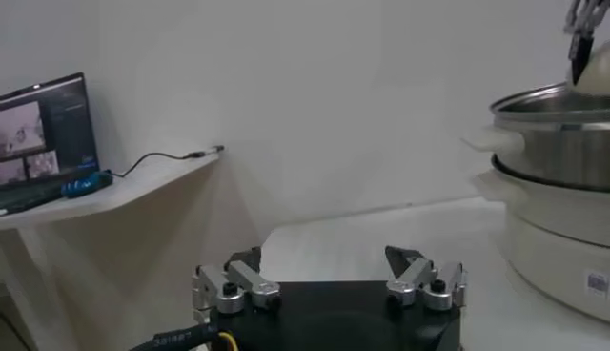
Input: Do you think the surface at <65, 331> or the surface at <268, 177> is closer to the camera?
Output: The surface at <268, 177>.
Input: Next: the surface at <469, 69> or the surface at <167, 128>, which is closer to the camera?
Output: The surface at <469, 69>.
Input: Range to the surface at <95, 113>? Round it.
Output: 31 in.
Input: Could you estimate how far the surface at <16, 118> is from the camera? Round it.
Output: 31 in.
Input: Quick one: depth of the surface at <356, 154>? Round it.
Output: 28 in.
Input: how far apart the surface at <356, 154> and the surface at <16, 118>
Round it.
Output: 34 in.
